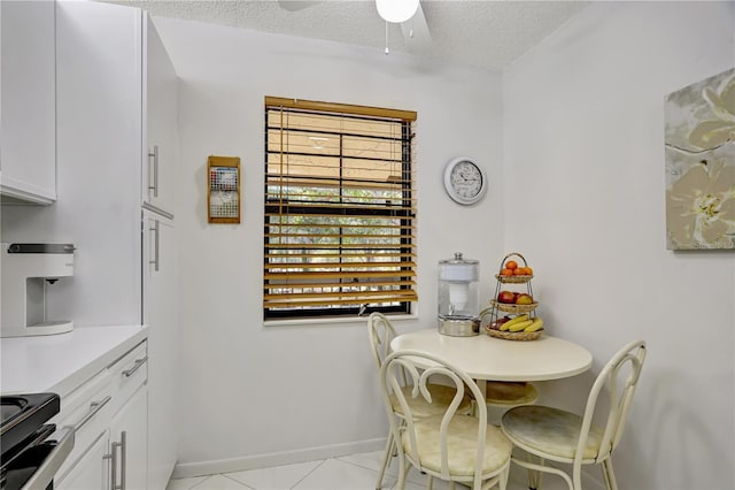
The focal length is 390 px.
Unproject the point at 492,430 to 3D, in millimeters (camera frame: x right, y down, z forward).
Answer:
(551, 821, 1711)

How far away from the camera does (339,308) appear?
101 inches

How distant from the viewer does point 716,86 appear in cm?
149

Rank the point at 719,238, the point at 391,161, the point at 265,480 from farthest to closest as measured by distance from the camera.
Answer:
the point at 391,161 → the point at 265,480 → the point at 719,238

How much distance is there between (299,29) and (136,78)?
106 cm

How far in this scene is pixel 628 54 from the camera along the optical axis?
1.88 metres

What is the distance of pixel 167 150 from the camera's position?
1948 millimetres

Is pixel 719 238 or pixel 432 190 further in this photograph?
pixel 432 190

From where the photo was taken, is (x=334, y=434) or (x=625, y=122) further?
(x=334, y=434)

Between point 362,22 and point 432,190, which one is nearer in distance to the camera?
point 362,22

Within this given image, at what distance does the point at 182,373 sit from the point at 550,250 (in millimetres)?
2272

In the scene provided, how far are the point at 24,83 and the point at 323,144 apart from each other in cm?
145

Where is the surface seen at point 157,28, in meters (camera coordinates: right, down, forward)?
(-1.18, -1.22, 2.18)

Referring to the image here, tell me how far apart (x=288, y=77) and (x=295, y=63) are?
0.10 metres

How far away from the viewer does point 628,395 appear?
59.2 inches

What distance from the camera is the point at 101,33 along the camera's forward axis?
1.59m

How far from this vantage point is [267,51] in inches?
91.7

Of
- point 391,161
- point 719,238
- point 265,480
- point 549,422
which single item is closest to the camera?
point 719,238

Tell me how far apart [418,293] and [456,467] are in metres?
1.25

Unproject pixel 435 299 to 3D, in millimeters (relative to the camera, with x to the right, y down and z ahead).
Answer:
(463, 370, 2623)

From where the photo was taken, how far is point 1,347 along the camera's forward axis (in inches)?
50.7

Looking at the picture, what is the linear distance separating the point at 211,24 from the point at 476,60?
66.7 inches

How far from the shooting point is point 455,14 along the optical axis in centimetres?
213
